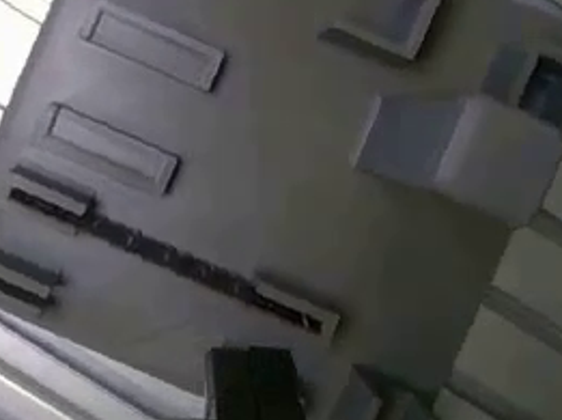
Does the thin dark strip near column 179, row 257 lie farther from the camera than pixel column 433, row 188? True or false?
True.
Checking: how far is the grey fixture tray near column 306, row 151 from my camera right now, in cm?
Around 36.0 centimetres.
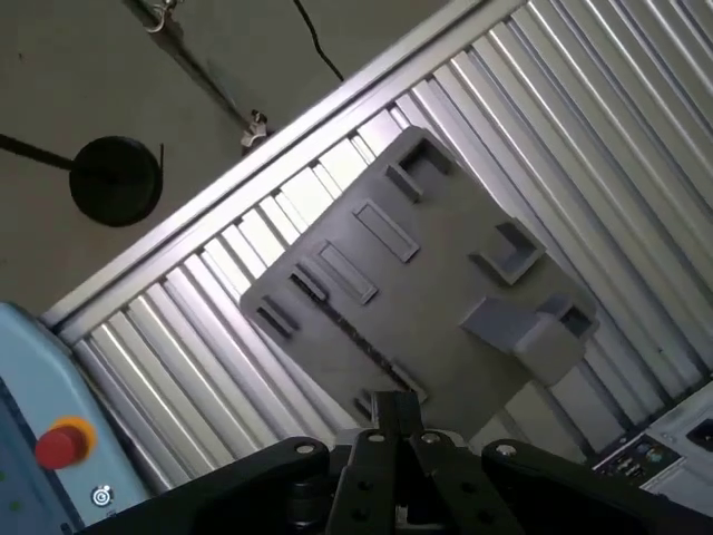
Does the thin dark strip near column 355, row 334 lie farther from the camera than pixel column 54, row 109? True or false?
False.
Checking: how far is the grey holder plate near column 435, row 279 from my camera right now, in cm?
Around 35.5 centimetres.
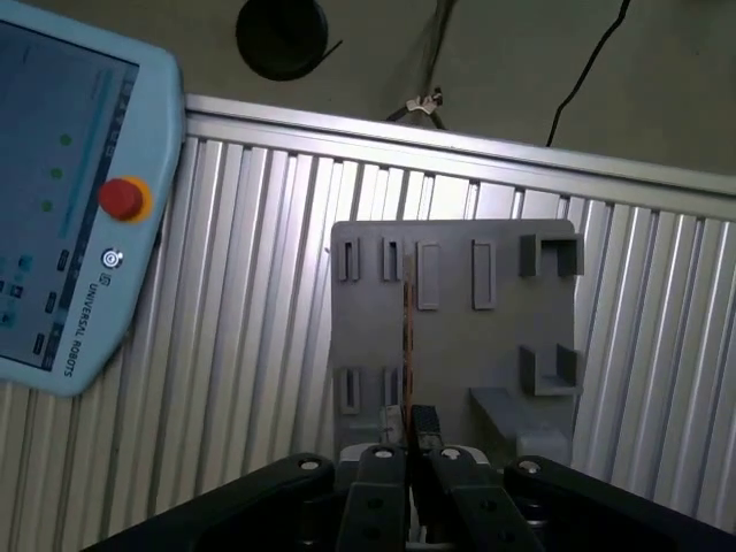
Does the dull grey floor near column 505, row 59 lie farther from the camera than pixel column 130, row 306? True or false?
True.
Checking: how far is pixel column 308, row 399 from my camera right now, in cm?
Around 39.6 centimetres.
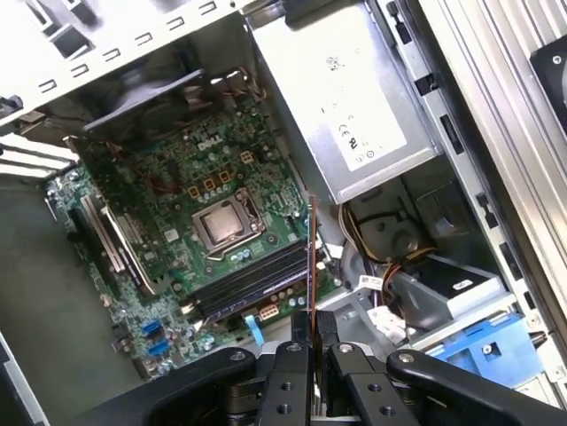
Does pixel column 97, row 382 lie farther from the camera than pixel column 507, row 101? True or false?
False.
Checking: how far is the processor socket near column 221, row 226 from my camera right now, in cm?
Around 37.3 centimetres.
